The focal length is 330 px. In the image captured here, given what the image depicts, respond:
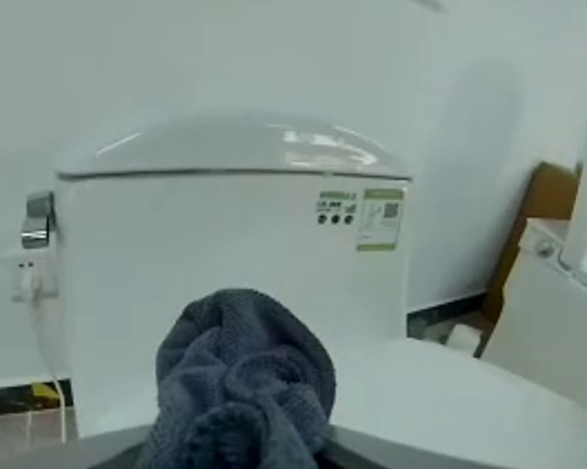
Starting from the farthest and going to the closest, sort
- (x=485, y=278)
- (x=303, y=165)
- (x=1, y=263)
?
1. (x=485, y=278)
2. (x=1, y=263)
3. (x=303, y=165)

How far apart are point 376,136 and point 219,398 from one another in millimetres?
714

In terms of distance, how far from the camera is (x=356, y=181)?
348 mm

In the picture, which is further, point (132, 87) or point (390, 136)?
point (390, 136)

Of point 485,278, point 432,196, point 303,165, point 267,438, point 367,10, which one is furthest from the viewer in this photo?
point 485,278

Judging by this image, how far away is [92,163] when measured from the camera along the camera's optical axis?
217 mm

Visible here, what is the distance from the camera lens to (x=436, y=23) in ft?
2.238

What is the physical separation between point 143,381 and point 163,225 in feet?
0.472

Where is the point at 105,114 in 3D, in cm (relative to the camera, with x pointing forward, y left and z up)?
(44.8, 27.8, 18.9)

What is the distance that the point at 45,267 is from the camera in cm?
47.7

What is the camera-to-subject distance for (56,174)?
0.208 meters

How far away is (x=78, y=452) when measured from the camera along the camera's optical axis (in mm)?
68

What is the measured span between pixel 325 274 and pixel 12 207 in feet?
1.605

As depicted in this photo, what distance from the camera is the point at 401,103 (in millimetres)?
719

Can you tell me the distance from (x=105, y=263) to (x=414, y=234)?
844 mm

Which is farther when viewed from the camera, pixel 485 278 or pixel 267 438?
pixel 485 278

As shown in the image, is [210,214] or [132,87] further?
[132,87]

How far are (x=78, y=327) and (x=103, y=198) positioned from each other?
0.108 meters

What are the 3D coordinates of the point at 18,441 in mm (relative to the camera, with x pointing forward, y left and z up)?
(477, 563, -431)

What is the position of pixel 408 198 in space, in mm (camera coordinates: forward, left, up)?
(378, -129, 41)

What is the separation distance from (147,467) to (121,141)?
228 mm

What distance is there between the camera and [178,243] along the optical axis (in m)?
0.267

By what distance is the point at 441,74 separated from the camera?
2.441ft
